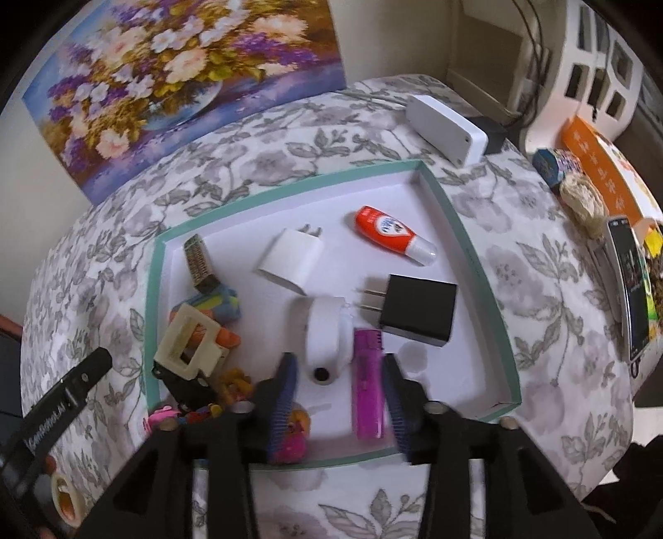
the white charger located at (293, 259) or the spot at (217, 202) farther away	spot at (217, 202)
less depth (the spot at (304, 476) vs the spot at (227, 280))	spot at (304, 476)
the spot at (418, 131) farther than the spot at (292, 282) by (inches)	3.3
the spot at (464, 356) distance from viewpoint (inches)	6.7
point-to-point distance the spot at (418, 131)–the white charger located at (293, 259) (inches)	9.4
